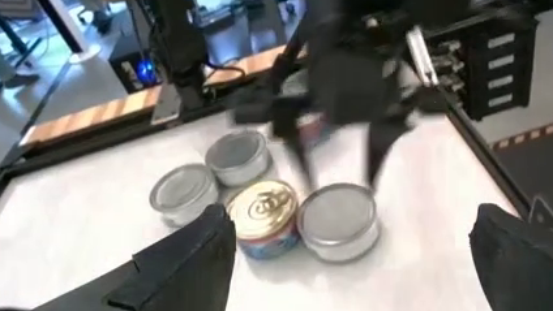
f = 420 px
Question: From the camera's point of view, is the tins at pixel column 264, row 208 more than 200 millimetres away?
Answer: Yes

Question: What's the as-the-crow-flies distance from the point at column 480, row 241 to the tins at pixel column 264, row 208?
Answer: 384 millimetres

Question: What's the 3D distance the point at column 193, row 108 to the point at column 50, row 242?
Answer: 297 millimetres

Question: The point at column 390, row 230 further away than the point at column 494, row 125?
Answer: No

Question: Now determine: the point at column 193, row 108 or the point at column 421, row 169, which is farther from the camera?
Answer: The point at column 193, row 108

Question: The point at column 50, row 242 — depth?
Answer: 620 millimetres

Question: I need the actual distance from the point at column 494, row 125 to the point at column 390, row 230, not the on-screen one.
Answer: 1546 millimetres

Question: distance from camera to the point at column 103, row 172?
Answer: 718 millimetres

